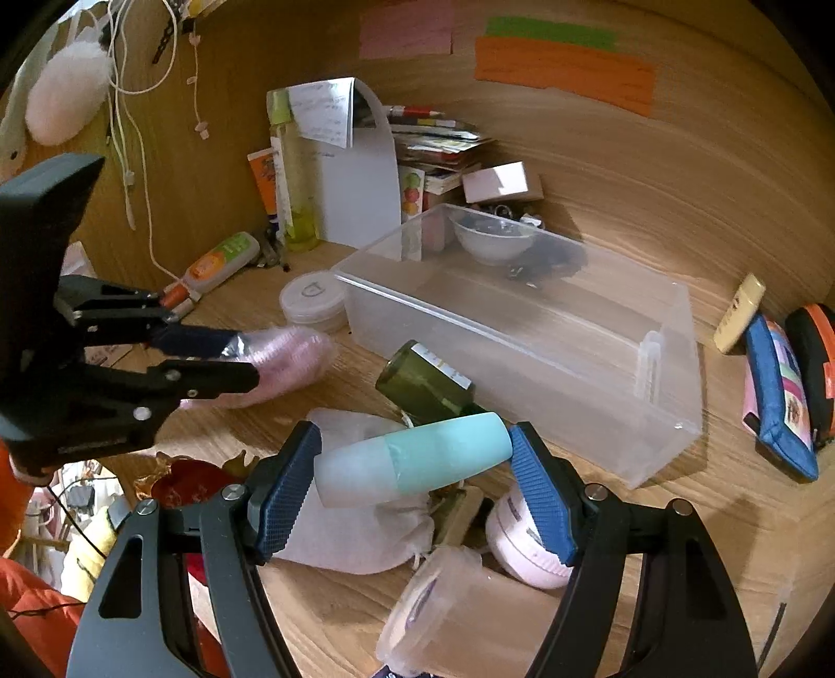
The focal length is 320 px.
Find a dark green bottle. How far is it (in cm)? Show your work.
Location: (423, 386)
Opposite edges: (411, 418), (450, 367)
Size in the image = sqrt((450 - 411)^2 + (418 - 367)^2) = 64 px
Actual size ≈ 4.0 cm
Distance = focal length * actual size / size in the image = 320 * 4.0 / 64 = 20.0 cm
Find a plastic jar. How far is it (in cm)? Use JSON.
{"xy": [460, 610], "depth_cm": 8.4}
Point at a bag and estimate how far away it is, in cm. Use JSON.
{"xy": [293, 354], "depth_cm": 18.1}
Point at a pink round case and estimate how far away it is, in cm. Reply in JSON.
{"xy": [517, 543], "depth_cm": 11.3}
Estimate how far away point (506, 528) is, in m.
0.121
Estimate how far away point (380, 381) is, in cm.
19.9
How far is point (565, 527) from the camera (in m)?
0.062
